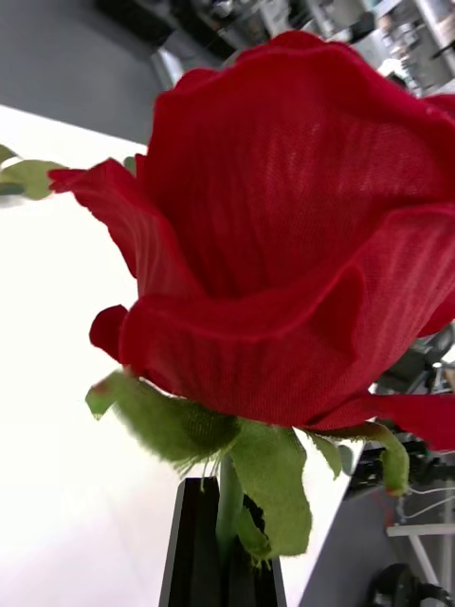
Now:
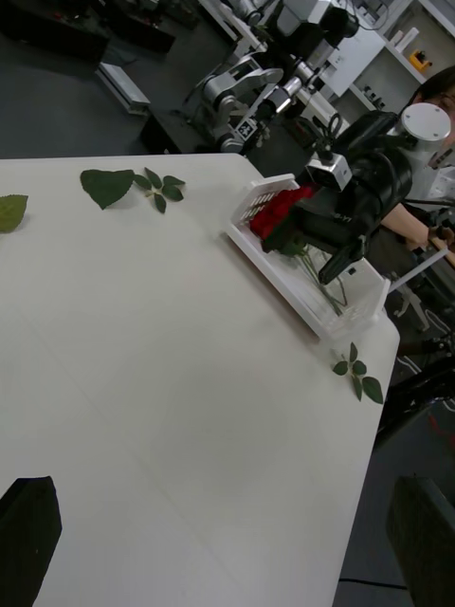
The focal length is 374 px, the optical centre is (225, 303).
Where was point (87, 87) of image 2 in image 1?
[139, 68]
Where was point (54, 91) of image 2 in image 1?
[106, 61]
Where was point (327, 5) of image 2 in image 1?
[391, 70]
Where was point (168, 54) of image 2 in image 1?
[224, 62]
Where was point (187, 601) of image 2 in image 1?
out of view
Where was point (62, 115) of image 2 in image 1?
[107, 86]
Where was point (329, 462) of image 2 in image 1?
hidden
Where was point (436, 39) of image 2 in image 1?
out of view
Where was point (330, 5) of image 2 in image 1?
[393, 70]
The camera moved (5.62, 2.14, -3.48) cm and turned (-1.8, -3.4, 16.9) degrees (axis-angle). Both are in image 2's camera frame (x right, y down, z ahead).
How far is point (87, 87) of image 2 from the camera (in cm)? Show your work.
In image 1: (139, 68)
Lens distortion: small
Corrected for the turn = (139, 68) rotated by (1.8, 3.4, -16.9) degrees = (94, 88)
Parallax in x = 94 - 87 = 7 px, too small to triangulate
Depth by eye ≈ 237.2 cm
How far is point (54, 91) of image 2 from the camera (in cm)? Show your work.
In image 1: (106, 61)
Lens distortion: too large to triangulate
Depth by eye ≈ 211.7 cm
